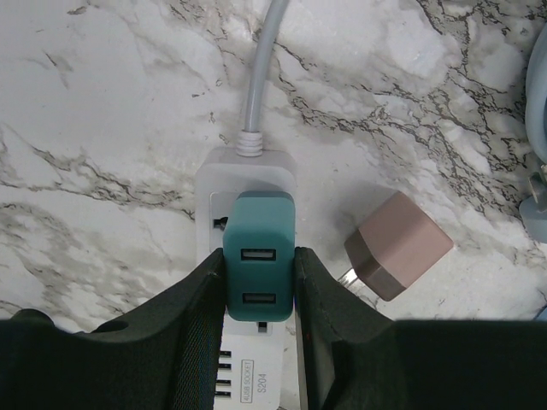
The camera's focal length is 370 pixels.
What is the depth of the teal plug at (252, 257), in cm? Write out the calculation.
Physical span: about 2.5 cm
Edge pixels: (224, 257), (293, 257)
Span in pixels = 293 - 224 = 69 px
Distance from the camera = focal length * physical span / span in pixels = 370 * 2.5 / 69 = 13.4 cm
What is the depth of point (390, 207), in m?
0.200
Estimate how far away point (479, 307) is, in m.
0.234
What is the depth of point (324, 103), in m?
0.190
